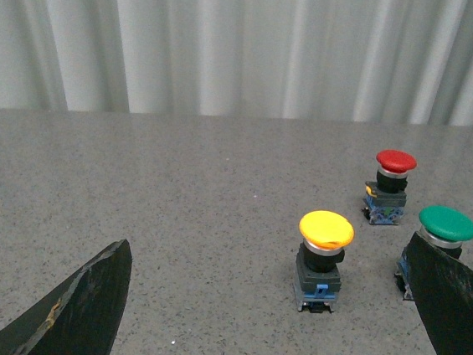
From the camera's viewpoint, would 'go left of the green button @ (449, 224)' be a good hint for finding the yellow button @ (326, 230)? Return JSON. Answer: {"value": "yes"}
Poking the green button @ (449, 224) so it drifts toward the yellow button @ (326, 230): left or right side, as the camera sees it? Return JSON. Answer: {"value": "right"}
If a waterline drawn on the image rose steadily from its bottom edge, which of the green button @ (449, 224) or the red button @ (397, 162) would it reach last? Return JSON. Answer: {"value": "the red button"}
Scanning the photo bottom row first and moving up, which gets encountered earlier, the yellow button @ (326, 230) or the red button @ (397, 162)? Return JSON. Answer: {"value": "the yellow button"}
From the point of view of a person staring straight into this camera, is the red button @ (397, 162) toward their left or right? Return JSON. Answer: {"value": "left"}
